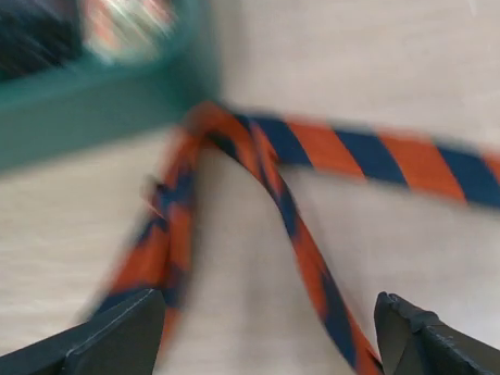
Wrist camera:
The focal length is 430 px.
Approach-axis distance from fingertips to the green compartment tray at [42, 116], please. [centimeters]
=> 11.9
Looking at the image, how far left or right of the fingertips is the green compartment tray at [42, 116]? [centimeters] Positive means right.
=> -12.3
